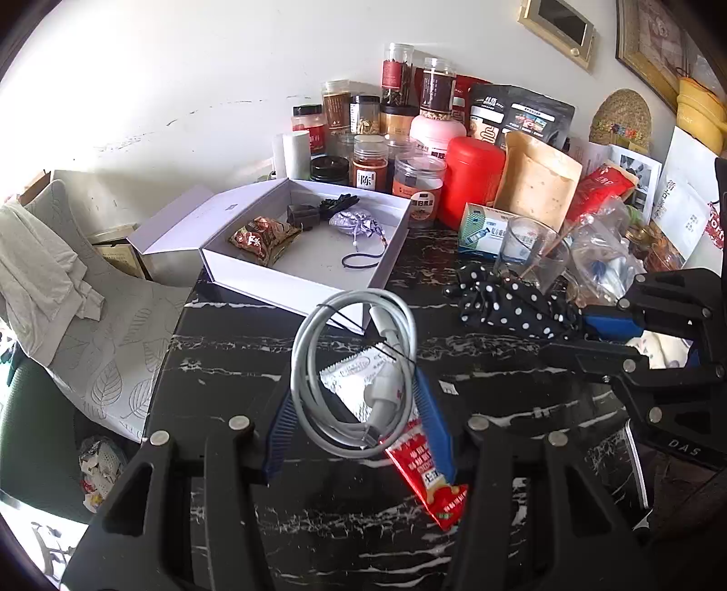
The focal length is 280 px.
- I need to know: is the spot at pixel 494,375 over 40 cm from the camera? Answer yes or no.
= No.
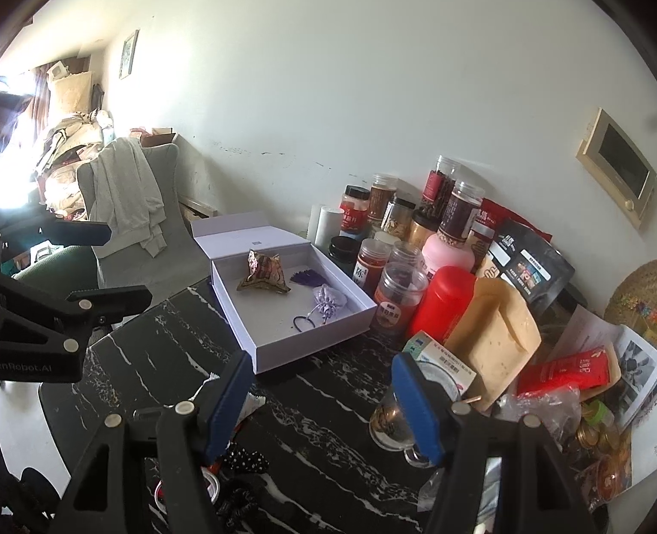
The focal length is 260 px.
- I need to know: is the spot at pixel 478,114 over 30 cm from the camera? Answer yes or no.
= Yes.
